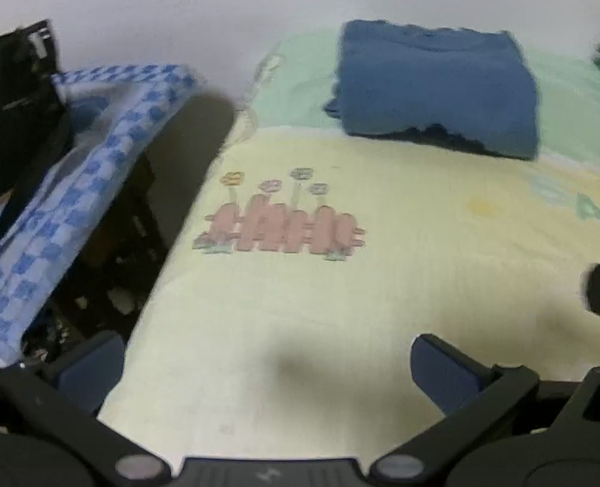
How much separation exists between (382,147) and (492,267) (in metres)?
0.156

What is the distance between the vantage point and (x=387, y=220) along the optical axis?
1.147ft

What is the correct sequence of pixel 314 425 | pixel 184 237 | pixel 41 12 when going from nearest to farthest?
pixel 314 425 < pixel 184 237 < pixel 41 12

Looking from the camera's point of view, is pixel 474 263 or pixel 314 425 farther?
pixel 474 263

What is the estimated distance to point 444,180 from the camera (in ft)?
1.234

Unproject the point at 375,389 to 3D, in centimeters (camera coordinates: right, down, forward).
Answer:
(4.7, 9.0, 26.4)

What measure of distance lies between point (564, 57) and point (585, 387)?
0.601 m

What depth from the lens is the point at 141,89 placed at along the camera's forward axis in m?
0.519

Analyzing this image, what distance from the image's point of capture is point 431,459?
63 millimetres

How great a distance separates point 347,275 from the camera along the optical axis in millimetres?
319

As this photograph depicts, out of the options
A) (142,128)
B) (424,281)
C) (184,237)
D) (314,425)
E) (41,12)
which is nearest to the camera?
(314,425)

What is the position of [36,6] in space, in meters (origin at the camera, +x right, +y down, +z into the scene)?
(-0.433, -0.393, 0.568)

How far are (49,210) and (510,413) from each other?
43.9 cm

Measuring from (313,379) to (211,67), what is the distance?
1.730 ft

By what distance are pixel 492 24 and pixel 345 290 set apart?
1.445 feet

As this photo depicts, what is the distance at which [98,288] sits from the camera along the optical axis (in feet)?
1.832

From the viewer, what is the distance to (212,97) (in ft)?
2.215

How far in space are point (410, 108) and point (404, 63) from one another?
1.91 inches

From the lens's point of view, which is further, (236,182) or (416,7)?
(416,7)

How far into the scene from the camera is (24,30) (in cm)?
35.3

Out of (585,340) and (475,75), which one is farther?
(475,75)

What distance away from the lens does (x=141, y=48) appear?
0.620 meters

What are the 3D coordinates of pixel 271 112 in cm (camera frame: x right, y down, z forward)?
(-2.9, -13.6, 44.8)
